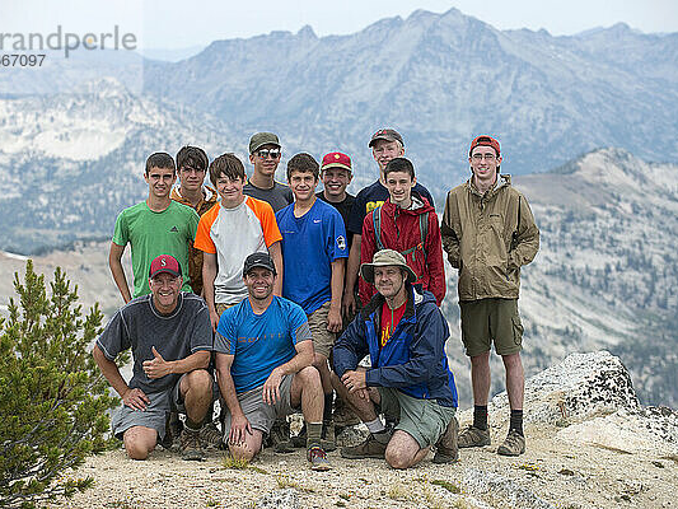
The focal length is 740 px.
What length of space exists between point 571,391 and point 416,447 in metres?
6.85

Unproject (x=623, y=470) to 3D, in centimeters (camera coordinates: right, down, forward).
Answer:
(392, 297, 1016)

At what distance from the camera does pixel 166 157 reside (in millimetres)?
9467

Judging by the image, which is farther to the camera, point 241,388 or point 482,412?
point 482,412

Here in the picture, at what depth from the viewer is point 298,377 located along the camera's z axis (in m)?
8.73

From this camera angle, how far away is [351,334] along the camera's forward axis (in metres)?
9.00

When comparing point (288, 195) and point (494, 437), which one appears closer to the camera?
point (288, 195)

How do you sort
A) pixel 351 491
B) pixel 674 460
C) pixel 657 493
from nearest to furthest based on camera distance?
pixel 351 491
pixel 657 493
pixel 674 460

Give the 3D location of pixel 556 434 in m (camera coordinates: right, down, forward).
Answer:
(3.77, 3.12, 12.79)

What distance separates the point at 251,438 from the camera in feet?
28.4

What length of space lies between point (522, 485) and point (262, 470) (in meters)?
3.07

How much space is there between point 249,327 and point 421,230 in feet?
7.86

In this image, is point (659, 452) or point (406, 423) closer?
point (406, 423)

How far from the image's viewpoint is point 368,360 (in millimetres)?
14872

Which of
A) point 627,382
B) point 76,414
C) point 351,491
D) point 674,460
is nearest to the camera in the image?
point 76,414

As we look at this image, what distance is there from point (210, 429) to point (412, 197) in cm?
385

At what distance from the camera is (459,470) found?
29.2ft

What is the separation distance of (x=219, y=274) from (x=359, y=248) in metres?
1.88

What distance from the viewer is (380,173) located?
9.77 meters

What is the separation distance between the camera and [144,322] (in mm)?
8748

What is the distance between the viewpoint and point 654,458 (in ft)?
38.5

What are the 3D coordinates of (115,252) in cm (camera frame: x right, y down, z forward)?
(-295, -3, 967)

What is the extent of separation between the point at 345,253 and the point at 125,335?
9.31 feet
